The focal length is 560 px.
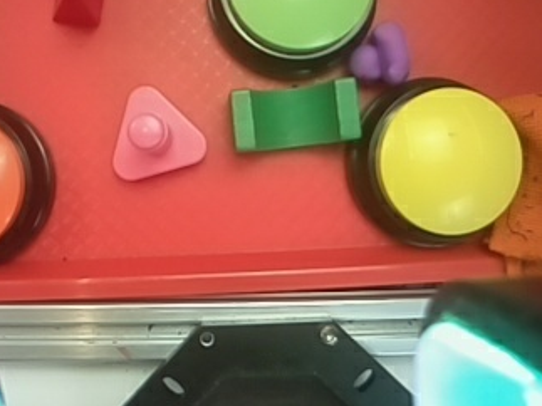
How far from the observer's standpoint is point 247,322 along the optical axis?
0.27m

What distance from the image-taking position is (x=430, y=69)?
301 millimetres

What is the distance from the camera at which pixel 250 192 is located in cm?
28.8

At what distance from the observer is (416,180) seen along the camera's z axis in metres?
0.27

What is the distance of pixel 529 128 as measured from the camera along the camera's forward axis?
0.893 feet

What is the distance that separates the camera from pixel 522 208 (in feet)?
0.92

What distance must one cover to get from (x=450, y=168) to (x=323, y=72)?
0.264ft

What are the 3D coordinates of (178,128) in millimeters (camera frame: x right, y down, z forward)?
(-46, -37, 275)

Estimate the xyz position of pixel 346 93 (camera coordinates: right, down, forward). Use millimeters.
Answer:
(36, -52, 263)

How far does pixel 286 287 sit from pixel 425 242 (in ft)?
0.24

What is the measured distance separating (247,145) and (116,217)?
7.9 centimetres

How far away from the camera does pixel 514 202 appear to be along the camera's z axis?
282 mm

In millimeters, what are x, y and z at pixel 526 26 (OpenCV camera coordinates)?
(142, -98, 308)

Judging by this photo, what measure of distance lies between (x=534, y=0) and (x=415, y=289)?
17.4cm

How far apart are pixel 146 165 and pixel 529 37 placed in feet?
0.72

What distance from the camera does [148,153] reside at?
10.64 inches

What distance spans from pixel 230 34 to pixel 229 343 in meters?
0.15

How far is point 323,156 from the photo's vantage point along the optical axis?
0.29 meters
